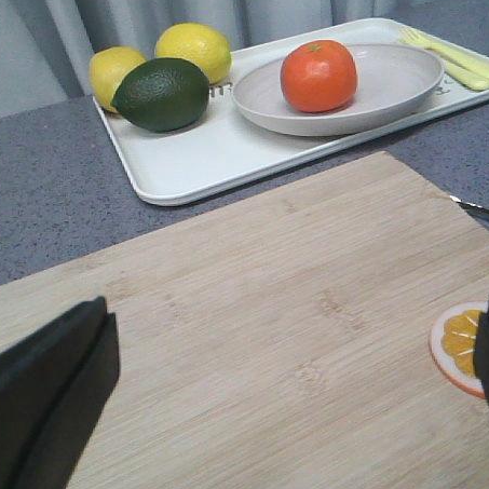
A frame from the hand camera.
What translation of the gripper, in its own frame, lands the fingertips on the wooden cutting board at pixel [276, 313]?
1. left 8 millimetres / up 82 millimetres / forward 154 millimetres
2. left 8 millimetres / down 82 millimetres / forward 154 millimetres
2

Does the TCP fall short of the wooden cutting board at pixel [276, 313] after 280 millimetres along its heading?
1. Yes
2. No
2

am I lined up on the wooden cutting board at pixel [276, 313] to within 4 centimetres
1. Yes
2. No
2

